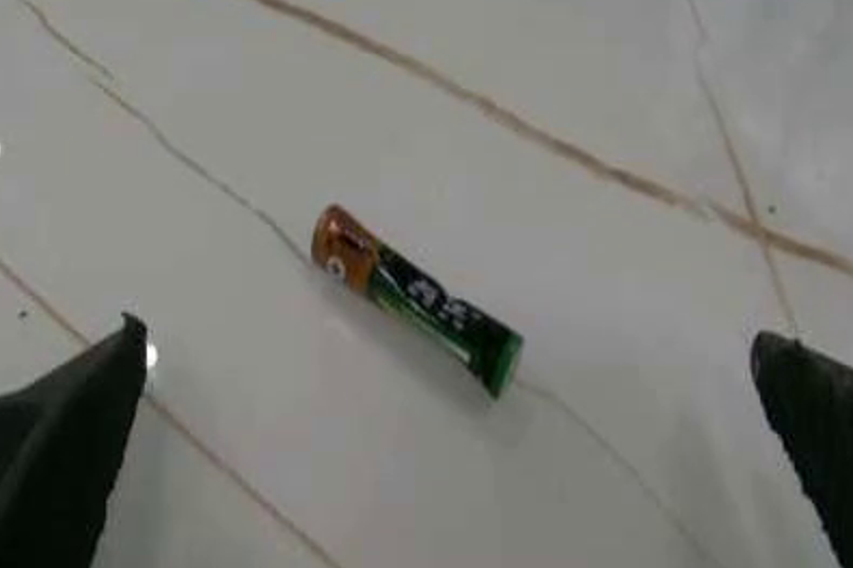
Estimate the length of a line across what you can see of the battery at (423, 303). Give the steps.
True span ~ 4.4 cm
Edge pixels: (316, 224), (513, 371)
Span in pixels = sqrt((513 - 316)**2 + (371 - 224)**2) = 246 px
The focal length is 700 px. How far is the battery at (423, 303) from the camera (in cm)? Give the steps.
Distance from the camera = focal length * true span / span in pixels = 700 * 4.4 / 246 = 12.5 cm
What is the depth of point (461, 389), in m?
0.130
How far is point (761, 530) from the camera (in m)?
0.118
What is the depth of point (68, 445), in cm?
9.1
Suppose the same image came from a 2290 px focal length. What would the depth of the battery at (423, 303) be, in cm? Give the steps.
Distance from the camera = focal length * true span / span in pixels = 2290 * 4.4 / 246 = 41.0 cm
